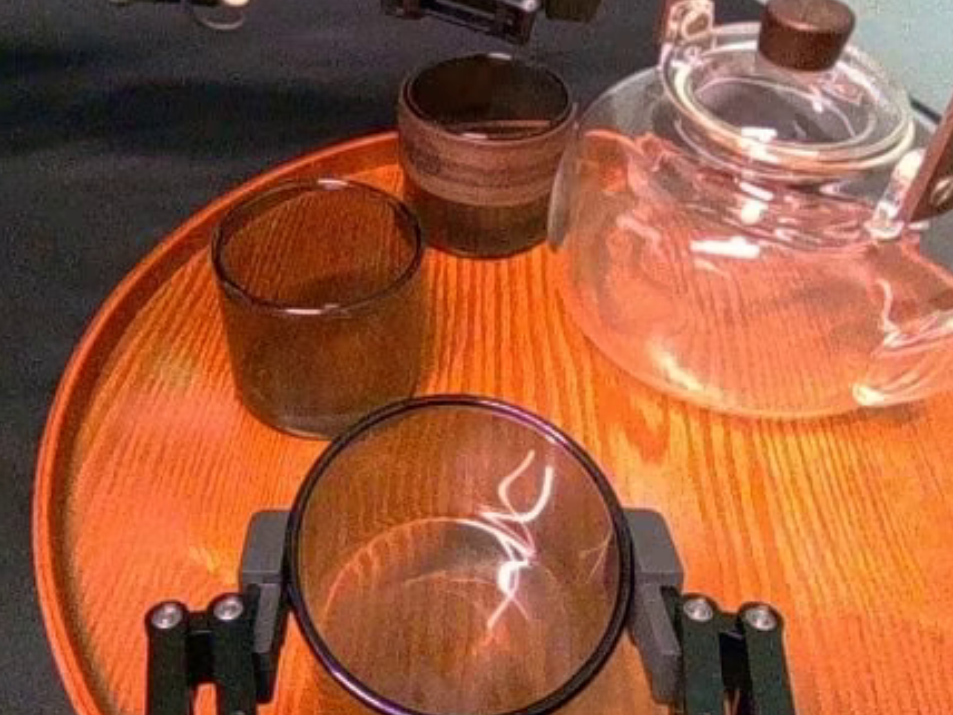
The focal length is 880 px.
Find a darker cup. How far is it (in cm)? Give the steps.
Location: (315, 257)
Edge pixels: (315, 181), (323, 435)
Apparent size = √((323 - 315)² + (435 - 181)²) = 254 px
Physical size ≈ 8.7 cm
Distance = focal length · physical size / apparent size = 880 · 8.7 / 254 = 30.1 cm
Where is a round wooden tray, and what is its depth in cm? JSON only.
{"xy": [938, 546], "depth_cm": 25.9}
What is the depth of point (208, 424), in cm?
29.4
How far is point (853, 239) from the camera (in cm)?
25.3
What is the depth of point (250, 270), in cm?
30.2
